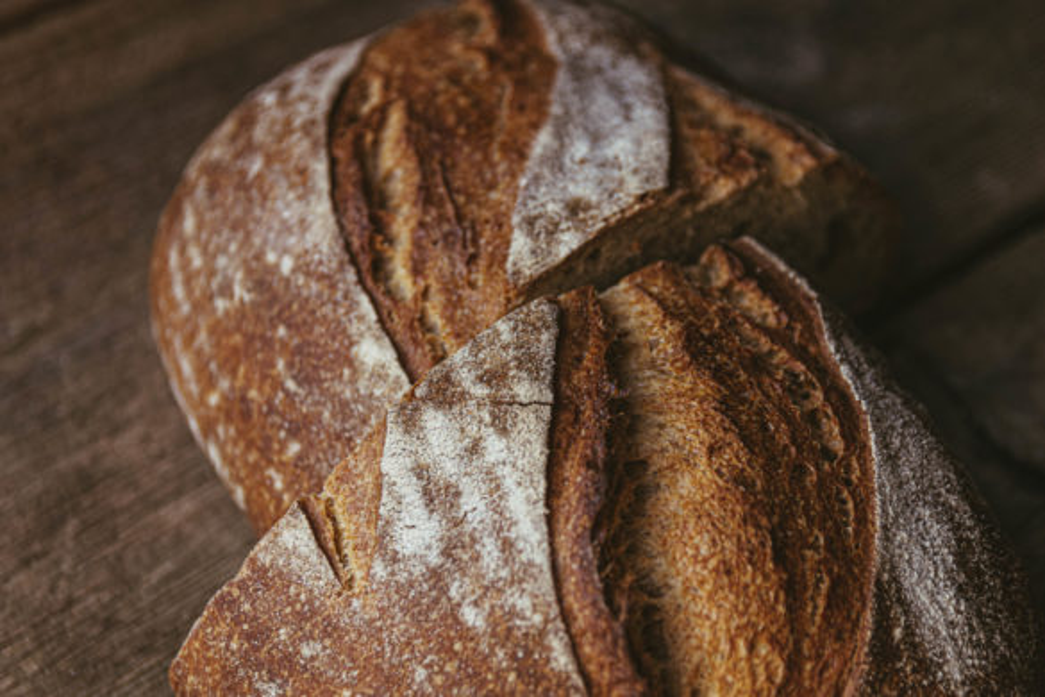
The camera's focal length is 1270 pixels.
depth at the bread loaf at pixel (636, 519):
31.9 centimeters.
